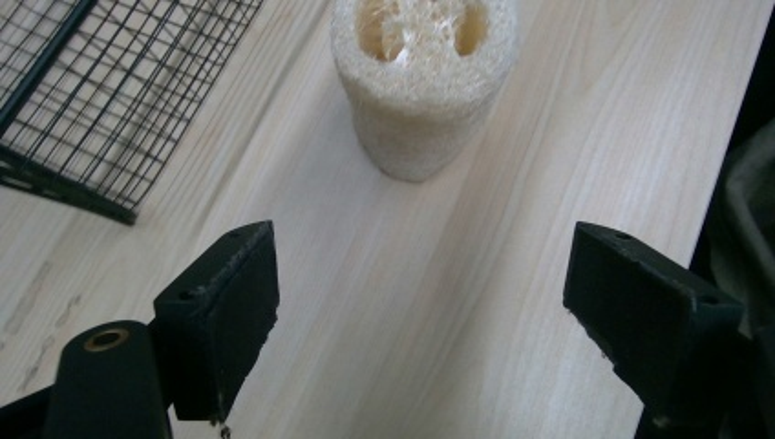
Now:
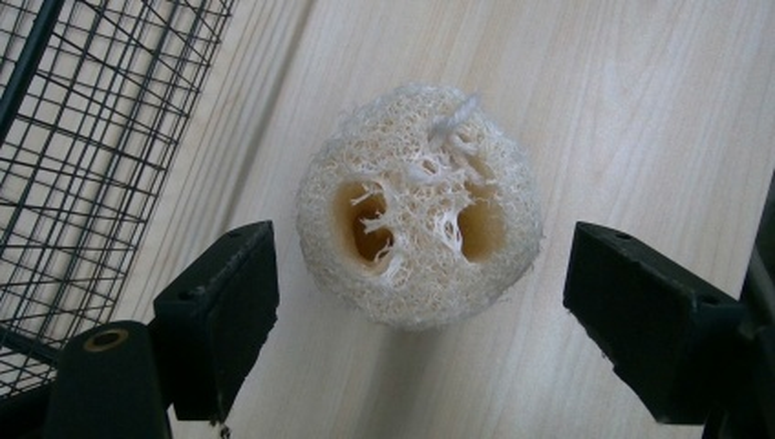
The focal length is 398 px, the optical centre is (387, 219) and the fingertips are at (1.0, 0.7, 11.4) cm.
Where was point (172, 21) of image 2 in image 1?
out of view
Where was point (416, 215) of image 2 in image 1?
[421, 16]
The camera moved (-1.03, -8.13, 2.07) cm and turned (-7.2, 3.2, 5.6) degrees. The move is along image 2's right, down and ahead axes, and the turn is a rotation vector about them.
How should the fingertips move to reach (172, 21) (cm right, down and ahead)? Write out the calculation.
Same point in image 1: out of view, so can't triangulate
Depth ≈ 19.2 cm
Right of the camera ≈ -10.5 cm
Down from the camera ≈ -9.7 cm
From the fingertips = (right, down, depth) − fingertips = (-10.5, -9.7, 19.2) − (1.0, 0.7, 11.4) = (-11.5, -10.4, 7.8) cm
Between the fingers? no
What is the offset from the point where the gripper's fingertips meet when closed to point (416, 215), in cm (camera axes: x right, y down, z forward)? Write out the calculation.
Same point in image 1: (421, 16)
Lens distortion: small
Corrected for the turn = (421, 16) rotated by (7.2, -3.2, -5.6) degrees = (376, -53)
Shift in y = -53 − 215 = -268 px
Pixels from centre = -53 − 219 = -272 px
Depth = (focal length × move down − pixels from centre × move ahead) ÷ shift = (398 × (-8.13) − (-272) × 2.07) ÷ (-268) = (-3235.74 − (-563.04)) ÷ (-268) = -2672.7 ÷ (-268) = 10.0 cm
Right of the camera = (x − centre x) × depth ÷ focal length = (416 − 387) × 10.0 ÷ 398 = 0.7 cm
Down from the camera = (y − centre y) × depth ÷ focal length = (215 − 219) × 10.0 ÷ 398 = -0.1 cm
From the fingertips = (right, down, depth) − fingertips = (0.7, -0.1, 10.0) − (1.0, 0.7, 11.4) = (-0.3, -0.8, -1.4) cm
Between the fingers? maybe
